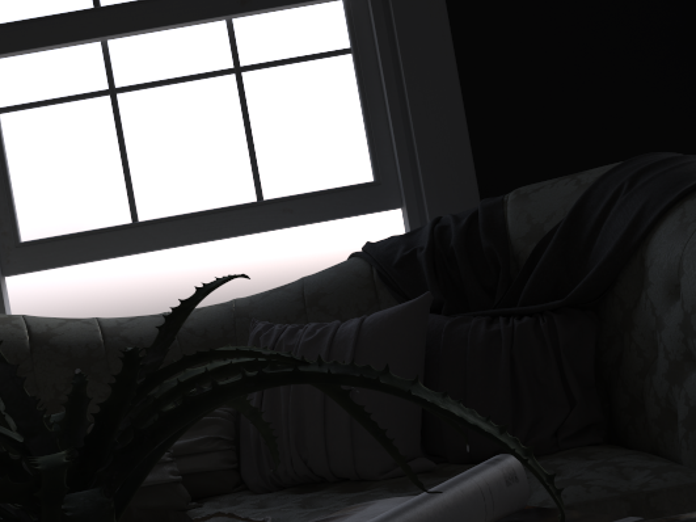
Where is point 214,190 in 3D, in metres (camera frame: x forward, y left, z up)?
(3.92, 0.45, 0.24)

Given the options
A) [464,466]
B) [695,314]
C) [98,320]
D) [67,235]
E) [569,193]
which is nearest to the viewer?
[695,314]

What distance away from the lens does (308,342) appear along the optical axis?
298 centimetres

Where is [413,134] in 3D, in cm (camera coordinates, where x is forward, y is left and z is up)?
(389, -21, 41)

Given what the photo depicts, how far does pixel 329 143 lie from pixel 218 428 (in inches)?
50.1

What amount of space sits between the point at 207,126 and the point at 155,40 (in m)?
0.34

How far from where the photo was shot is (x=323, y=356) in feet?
9.62

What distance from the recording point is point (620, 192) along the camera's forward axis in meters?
2.97

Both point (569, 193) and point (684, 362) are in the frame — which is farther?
point (569, 193)

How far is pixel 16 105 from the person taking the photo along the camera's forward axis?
152 inches

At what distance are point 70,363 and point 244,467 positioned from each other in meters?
0.59

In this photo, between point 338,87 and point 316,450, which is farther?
point 338,87

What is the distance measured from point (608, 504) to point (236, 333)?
4.22 feet

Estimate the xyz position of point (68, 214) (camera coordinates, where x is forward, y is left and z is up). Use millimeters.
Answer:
(3857, 939, 158)

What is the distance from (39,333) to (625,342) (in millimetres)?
1586

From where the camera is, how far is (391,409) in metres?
2.85

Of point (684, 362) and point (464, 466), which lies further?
point (464, 466)

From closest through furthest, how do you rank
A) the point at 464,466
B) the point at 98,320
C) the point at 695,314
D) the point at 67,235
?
the point at 695,314, the point at 464,466, the point at 98,320, the point at 67,235

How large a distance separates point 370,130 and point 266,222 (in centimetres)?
47

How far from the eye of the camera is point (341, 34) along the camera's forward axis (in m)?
3.99

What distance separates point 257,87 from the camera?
395 centimetres

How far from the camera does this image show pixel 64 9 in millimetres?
3842

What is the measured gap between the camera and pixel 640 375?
2.80 metres
